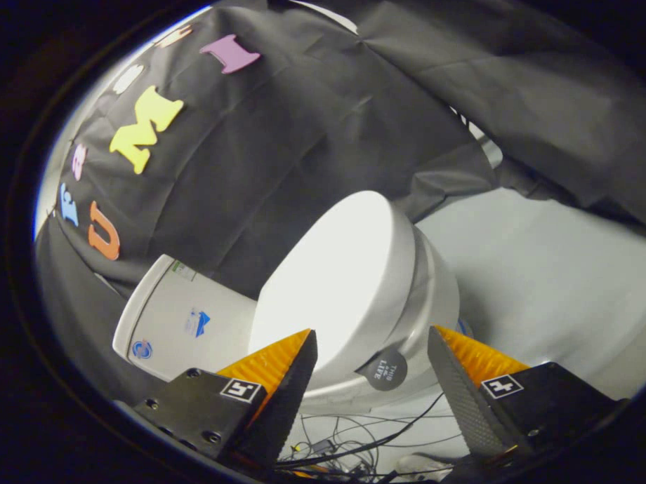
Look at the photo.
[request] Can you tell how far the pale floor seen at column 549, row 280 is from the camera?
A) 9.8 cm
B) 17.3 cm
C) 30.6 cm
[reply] C
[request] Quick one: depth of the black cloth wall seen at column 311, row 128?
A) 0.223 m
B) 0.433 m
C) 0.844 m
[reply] C
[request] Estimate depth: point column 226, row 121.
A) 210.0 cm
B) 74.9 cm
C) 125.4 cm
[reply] B
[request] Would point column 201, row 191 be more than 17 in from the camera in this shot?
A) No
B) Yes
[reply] B
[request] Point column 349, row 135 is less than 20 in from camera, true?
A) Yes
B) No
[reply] B
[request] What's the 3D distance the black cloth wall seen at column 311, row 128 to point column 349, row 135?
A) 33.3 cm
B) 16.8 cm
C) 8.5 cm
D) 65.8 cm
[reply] B
